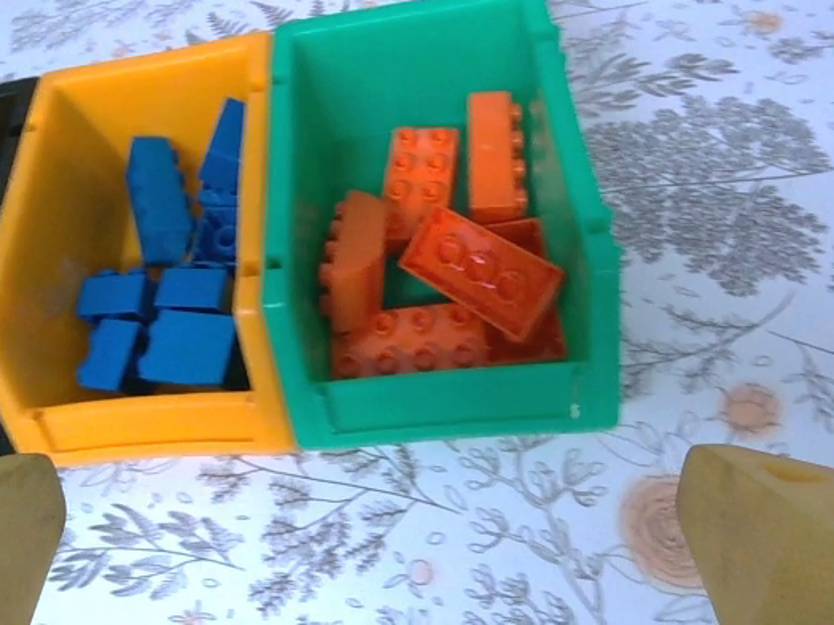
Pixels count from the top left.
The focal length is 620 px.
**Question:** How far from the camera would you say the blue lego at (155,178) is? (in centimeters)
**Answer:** 31.6

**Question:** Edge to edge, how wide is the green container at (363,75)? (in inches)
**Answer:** 4.7

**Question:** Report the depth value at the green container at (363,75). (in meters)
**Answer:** 0.297

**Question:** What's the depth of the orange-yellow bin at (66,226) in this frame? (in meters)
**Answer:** 0.292

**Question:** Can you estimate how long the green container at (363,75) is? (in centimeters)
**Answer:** 18.1

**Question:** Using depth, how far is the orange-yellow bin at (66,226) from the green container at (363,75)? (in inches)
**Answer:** 6.2

